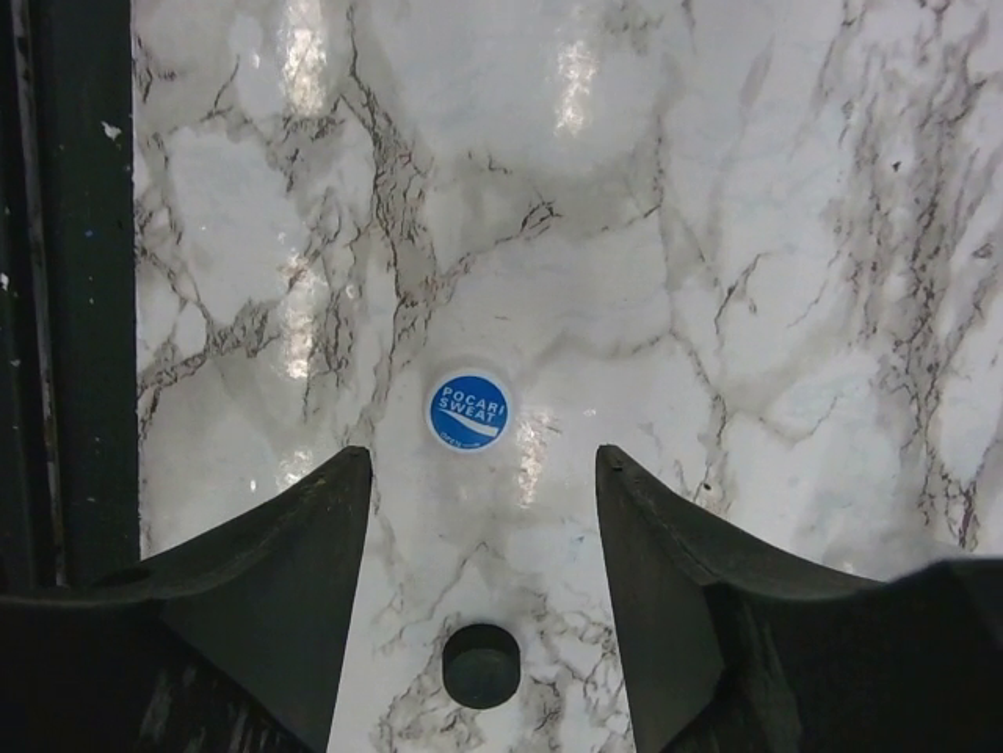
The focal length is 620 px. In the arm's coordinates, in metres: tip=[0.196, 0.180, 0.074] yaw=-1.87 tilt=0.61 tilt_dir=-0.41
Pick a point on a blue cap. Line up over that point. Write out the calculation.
Blue cap: pixel (467, 411)
Going straight down, the gripper lands at: (474, 404)
Offset right in the image ≈ -0.002 m
Offset up in the image ≈ -0.003 m
Image right, in the arm's axes = (cos(yaw), sin(yaw)) = (cos(-1.87), sin(-1.87)) = (-0.295, -0.956)
Image up, in the arm's axes = (-sin(yaw), cos(yaw)) = (0.956, -0.295)
Move = offset right * image right + offset up * image up = -0.002 * (-0.295, -0.956) + (-0.003) * (0.956, -0.295) = (-0.002, 0.003) m
Goal = tip + move = (0.196, 0.180) + (-0.002, 0.003) = (0.194, 0.183) m
Distance to move = sqrt((-0.002)^2 + 0.003^2) = 0.004 m
Lined up before moving (within 0.02 m)? 0.004 < 0.02, so yes
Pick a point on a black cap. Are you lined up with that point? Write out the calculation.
Black cap: pixel (481, 664)
Going straight down, the gripper lands at: (474, 404)
Offset right in the image ≈ 0.000 m
Offset up in the image ≈ -0.102 m
Image right, in the arm's axes = (cos(yaw), sin(yaw)) = (cos(-1.87), sin(-1.87)) = (-0.295, -0.956)
Image up, in the arm's axes = (-sin(yaw), cos(yaw)) = (0.956, -0.295)
Move = offset right * image right + offset up * image up = 0.000 * (-0.295, -0.956) + (-0.102) * (0.956, -0.295) = (-0.098, 0.030) m
Goal = tip + move = (0.196, 0.180) + (-0.098, 0.030) = (0.098, 0.210) m
Distance to move = sqrt((-0.098)^2 + 0.030^2) = 0.102 m
Lined up (within 0.02 m)? 0.102 >= 0.02, so no
